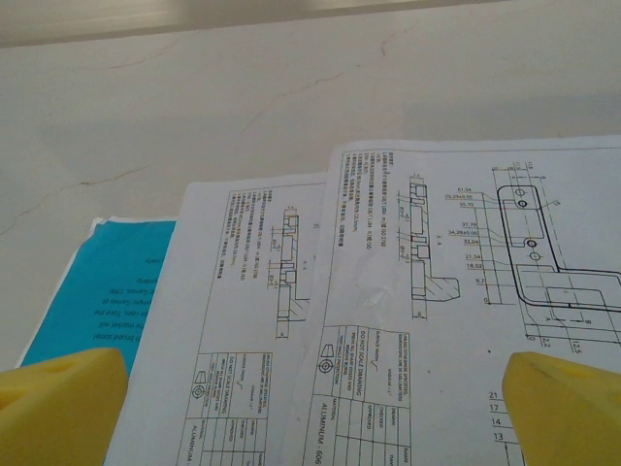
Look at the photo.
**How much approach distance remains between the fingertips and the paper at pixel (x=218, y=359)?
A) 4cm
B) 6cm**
B

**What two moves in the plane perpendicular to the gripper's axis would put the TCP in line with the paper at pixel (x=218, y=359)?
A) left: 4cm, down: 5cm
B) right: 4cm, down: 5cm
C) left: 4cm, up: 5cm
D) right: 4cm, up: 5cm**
A

